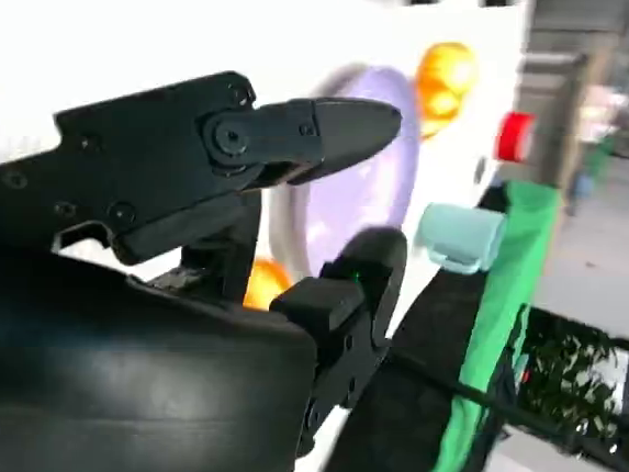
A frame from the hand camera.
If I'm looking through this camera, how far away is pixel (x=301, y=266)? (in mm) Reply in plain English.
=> Approximately 358 mm.
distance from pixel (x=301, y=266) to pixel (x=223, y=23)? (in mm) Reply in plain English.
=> Somewhere around 190 mm.
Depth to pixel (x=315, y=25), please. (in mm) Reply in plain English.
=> Looks like 299 mm.
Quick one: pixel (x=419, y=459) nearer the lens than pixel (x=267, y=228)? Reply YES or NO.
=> NO
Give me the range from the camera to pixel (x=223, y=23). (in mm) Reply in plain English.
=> Depth: 237 mm.
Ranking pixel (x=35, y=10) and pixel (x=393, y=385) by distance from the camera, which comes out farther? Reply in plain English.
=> Pixel (x=393, y=385), I'd say.
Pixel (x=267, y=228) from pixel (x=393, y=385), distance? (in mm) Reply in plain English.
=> I get 616 mm.
